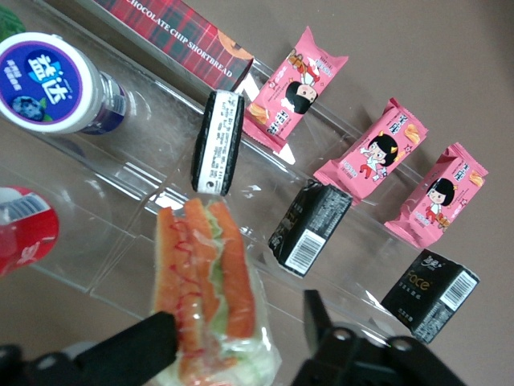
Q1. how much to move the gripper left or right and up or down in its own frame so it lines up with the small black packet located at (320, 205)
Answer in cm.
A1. To center the small black packet located at (320, 205) on the tool axis, the gripper moves 5.5 centimeters right and 3.3 centimeters up.

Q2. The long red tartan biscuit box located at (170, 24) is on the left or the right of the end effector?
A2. For the long red tartan biscuit box, it's left.

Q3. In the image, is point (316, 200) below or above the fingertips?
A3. In the image, point (316, 200) is above the fingertips.

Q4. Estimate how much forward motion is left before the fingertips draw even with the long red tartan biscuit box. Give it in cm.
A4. Roughly 10.0 centimeters.

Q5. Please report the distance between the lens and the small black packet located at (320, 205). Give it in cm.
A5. I'd estimate 23.7 centimeters.

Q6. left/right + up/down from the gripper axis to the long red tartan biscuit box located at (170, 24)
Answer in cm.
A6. Move the gripper 5.9 centimeters left and 17.0 centimeters up.

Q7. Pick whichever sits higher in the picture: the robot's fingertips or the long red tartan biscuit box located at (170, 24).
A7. In the picture, the long red tartan biscuit box located at (170, 24) appears higher than the robot's fingertips.

